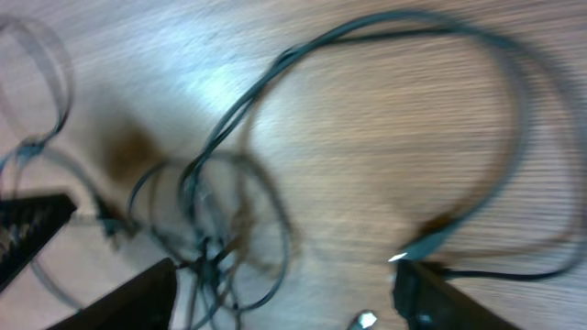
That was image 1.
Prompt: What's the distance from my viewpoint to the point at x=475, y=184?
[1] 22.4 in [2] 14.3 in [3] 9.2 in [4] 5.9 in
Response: 4

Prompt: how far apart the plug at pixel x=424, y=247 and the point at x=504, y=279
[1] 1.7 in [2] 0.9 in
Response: 1

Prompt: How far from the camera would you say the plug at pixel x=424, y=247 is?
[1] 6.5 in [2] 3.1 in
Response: 1

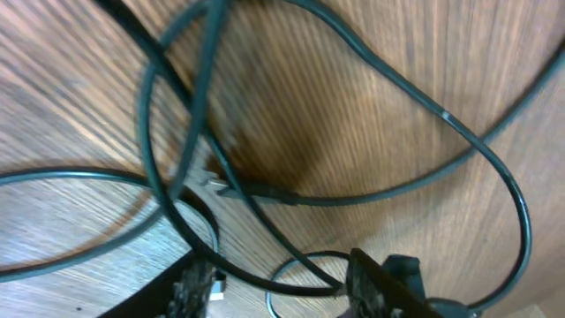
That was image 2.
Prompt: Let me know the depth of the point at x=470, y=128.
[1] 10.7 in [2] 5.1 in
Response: 2

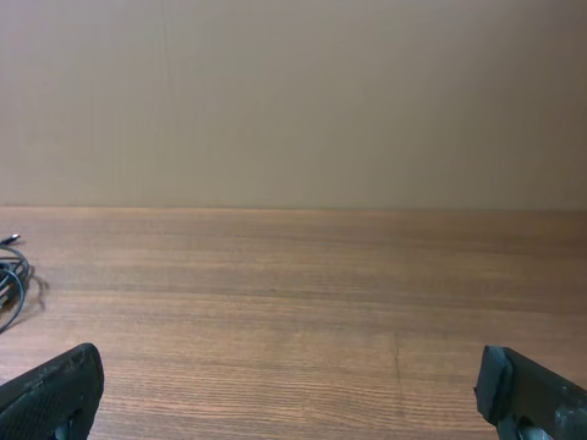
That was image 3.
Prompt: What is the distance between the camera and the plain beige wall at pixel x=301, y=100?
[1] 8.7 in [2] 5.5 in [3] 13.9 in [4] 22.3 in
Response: 4

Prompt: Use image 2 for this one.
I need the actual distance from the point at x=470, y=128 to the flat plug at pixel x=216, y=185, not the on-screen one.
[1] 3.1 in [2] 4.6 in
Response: 2

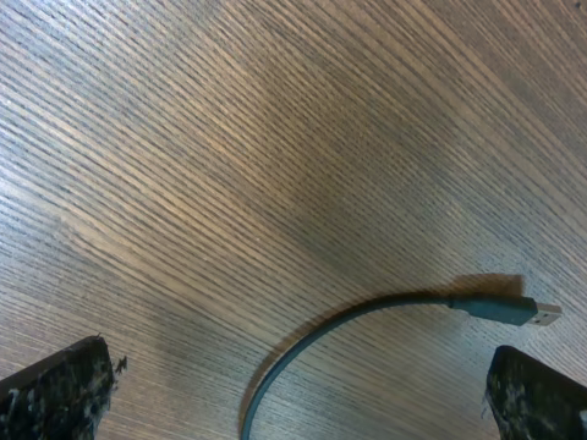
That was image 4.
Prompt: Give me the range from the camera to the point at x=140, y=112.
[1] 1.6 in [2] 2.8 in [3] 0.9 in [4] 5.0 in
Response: 4

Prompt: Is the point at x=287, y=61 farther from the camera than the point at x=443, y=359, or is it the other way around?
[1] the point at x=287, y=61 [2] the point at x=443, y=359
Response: 2

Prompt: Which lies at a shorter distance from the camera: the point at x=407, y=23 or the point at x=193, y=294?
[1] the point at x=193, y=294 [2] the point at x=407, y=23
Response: 2

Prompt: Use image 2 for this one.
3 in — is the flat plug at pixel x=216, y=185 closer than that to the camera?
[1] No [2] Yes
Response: 1

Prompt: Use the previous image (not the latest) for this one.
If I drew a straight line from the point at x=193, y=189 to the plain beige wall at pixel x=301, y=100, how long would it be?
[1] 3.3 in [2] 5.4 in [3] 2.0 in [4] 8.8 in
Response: 4

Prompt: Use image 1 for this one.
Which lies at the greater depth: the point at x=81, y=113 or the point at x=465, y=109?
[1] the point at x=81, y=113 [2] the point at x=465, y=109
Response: 1

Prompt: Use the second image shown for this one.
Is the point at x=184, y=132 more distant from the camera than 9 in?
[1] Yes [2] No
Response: 2

